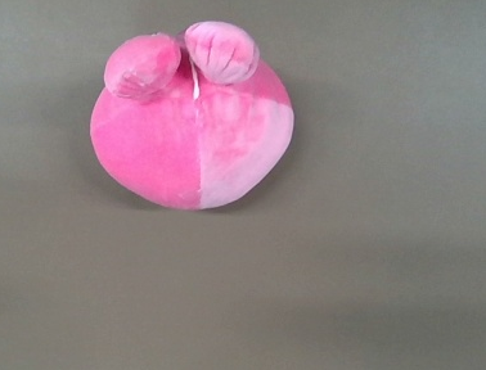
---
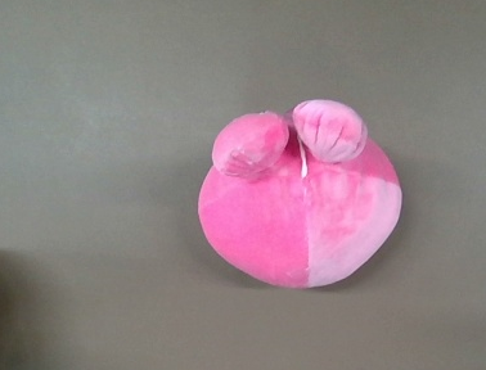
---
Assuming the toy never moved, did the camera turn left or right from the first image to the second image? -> left
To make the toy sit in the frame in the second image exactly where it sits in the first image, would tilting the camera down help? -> yes
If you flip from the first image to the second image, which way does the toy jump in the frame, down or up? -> down
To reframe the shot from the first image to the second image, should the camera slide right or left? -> left
